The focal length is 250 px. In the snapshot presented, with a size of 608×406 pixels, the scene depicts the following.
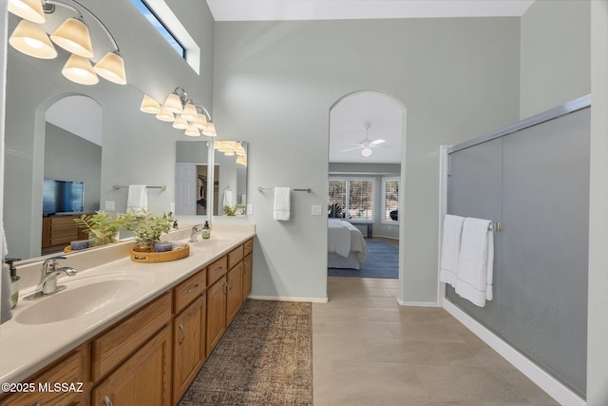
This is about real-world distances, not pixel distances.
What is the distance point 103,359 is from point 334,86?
2.89 m

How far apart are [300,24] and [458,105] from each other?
1977mm

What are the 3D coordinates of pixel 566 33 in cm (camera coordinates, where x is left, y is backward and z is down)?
(-234, -224, -150)

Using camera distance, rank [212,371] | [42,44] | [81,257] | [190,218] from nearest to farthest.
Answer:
[42,44] < [81,257] < [212,371] < [190,218]

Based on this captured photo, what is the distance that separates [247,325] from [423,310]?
5.99 feet

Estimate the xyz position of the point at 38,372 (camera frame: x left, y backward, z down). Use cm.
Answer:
(69, -66, 44)

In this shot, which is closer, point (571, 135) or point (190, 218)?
point (571, 135)

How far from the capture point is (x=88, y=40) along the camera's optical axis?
1244 millimetres

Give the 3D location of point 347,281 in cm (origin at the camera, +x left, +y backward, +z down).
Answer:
(-61, -356, 111)

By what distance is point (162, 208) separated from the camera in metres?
2.15

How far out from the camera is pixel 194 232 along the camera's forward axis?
236 centimetres

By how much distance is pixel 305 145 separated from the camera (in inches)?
112

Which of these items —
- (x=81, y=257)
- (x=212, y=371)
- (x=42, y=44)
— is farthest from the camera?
(x=212, y=371)

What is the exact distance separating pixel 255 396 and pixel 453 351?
1.53 m

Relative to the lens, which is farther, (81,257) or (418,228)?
(418,228)

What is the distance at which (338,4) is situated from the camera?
8.71 feet

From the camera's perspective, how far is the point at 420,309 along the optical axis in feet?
8.86

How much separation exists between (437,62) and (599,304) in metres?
2.89

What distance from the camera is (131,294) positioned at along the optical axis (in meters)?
1.03

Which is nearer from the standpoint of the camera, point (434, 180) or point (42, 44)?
point (42, 44)

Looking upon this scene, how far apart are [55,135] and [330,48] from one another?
2.62 metres

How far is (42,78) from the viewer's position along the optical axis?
3.79ft

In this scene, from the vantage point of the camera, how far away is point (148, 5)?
2.04 metres
